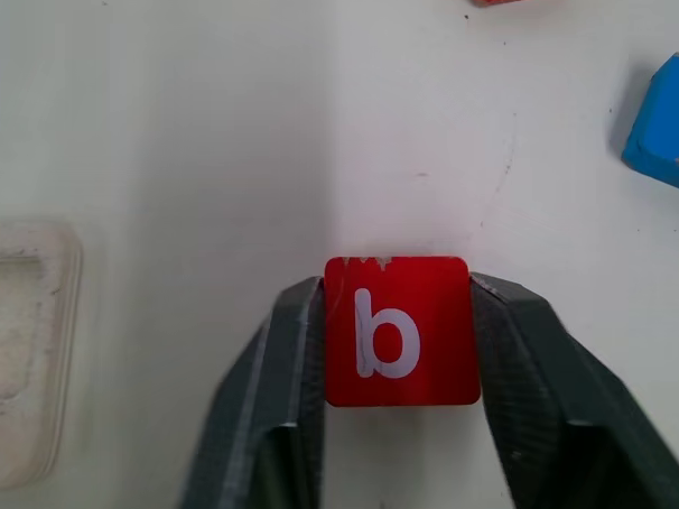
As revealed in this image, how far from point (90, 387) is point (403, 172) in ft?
0.301

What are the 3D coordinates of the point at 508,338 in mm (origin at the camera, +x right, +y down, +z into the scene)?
(29, 14, 75)

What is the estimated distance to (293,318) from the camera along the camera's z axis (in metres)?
0.081

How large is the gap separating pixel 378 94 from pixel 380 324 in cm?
6.5

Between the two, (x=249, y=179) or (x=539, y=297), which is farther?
(x=249, y=179)

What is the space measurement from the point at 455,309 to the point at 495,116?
2.29 inches

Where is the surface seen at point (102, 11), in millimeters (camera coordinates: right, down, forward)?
(-67, -69, 124)

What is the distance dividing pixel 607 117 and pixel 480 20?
4.5cm

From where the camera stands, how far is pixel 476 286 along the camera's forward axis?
95 millimetres

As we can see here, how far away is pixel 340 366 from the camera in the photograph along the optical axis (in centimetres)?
9.6

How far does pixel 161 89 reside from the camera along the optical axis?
0.119 metres

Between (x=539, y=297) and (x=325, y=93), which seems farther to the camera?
(x=325, y=93)

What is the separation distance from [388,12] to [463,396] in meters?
0.107

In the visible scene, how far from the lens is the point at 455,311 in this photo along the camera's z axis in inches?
3.83

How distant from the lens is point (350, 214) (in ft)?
0.367

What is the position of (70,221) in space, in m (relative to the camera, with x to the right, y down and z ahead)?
(-0.067, -0.008, 0.108)

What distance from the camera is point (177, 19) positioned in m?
0.124

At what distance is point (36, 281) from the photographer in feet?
0.336

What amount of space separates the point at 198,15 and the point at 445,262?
0.323 feet

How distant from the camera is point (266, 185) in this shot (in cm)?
11.4
